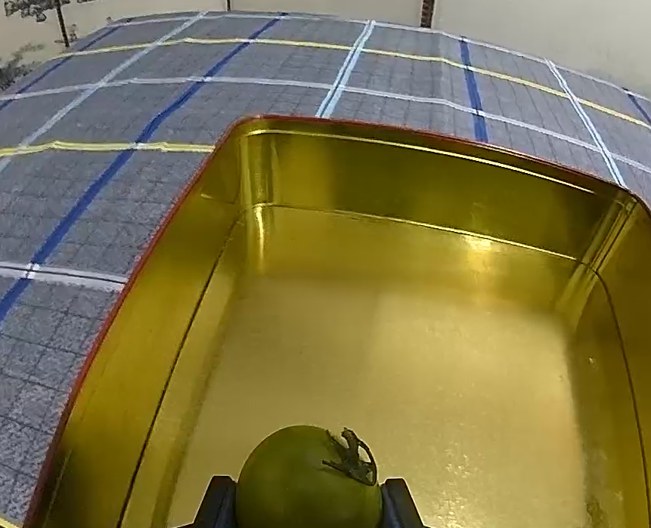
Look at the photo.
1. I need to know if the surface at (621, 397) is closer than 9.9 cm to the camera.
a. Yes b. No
b
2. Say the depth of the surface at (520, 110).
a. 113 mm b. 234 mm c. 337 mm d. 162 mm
c
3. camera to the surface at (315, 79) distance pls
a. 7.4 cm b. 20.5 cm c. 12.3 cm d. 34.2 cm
d
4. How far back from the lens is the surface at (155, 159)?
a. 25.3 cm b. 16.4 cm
a
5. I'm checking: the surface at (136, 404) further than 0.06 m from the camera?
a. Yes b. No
a
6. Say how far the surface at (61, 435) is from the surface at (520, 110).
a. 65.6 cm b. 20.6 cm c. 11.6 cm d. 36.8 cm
d
